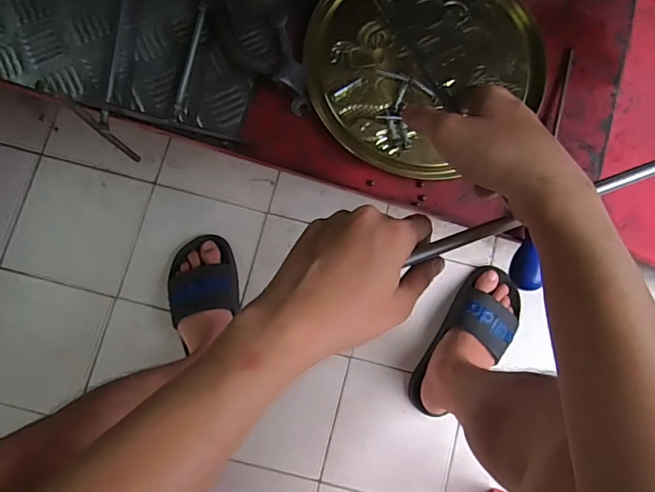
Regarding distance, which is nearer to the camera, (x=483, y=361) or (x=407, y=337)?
(x=483, y=361)

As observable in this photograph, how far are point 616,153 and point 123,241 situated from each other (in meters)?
0.817

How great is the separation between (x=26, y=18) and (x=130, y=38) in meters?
0.117

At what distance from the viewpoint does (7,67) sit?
51.5 centimetres

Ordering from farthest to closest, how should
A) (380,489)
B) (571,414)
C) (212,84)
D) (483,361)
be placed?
(380,489)
(483,361)
(212,84)
(571,414)

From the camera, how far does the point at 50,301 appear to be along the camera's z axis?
81.0cm

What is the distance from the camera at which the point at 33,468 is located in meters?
0.288

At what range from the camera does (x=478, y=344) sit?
2.354 ft

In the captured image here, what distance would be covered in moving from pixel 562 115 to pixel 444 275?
1.172 feet

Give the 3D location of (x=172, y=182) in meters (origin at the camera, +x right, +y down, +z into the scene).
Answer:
(-0.267, -0.111, 0.833)

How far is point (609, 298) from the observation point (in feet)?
0.752

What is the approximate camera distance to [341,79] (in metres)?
0.505

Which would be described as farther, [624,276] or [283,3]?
[283,3]

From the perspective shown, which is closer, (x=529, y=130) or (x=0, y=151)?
(x=529, y=130)

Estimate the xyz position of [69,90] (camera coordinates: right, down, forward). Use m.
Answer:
(-0.273, -0.165, 0.512)

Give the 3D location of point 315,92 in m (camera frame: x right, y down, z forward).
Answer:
(-0.013, -0.165, 0.502)

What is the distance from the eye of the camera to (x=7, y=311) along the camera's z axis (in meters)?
0.811

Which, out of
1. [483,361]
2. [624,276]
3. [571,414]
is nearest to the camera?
[624,276]

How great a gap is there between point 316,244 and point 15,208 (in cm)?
74.0

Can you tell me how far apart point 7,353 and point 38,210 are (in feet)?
0.770

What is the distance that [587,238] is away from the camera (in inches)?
9.14

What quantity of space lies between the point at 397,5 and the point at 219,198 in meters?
0.457

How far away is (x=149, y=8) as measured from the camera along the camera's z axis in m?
0.520
